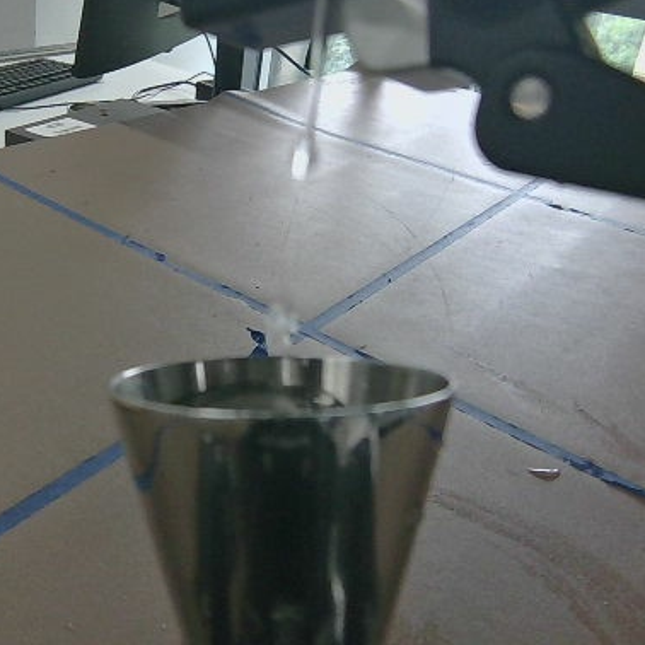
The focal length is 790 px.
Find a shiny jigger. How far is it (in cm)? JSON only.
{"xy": [282, 470], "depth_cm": 9.1}
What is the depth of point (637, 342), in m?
0.56
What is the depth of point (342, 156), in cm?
87.3
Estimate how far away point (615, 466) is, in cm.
43.1
